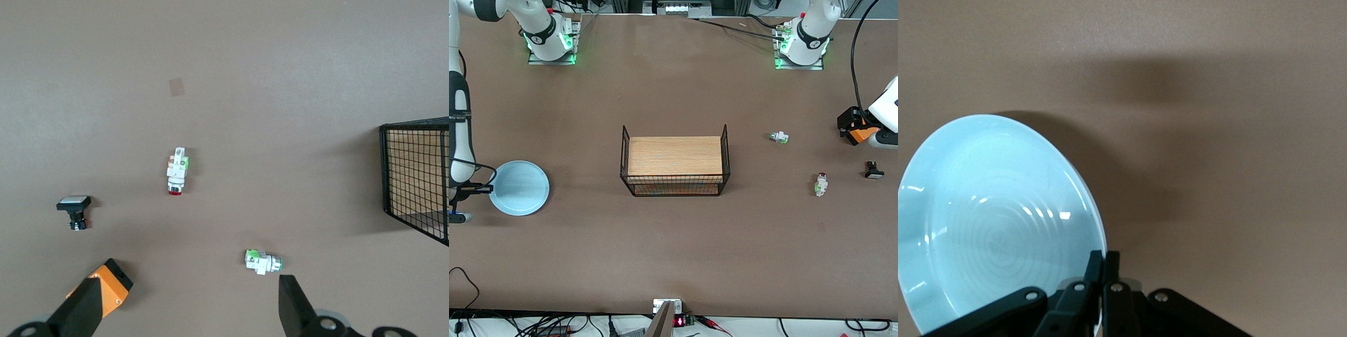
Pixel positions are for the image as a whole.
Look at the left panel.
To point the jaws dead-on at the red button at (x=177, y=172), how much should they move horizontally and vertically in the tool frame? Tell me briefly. Shift it 48 mm to the left and 26 mm up.
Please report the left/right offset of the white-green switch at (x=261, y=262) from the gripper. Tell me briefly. 98 mm to the right, approximately.
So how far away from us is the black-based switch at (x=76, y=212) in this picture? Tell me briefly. Looks like 536 mm.
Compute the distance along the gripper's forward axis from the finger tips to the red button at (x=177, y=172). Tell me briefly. 349 mm ahead.
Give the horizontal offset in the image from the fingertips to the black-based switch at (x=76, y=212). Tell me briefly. From here, 232 mm to the left.
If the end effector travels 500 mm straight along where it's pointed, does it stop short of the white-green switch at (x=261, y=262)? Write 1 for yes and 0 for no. 0
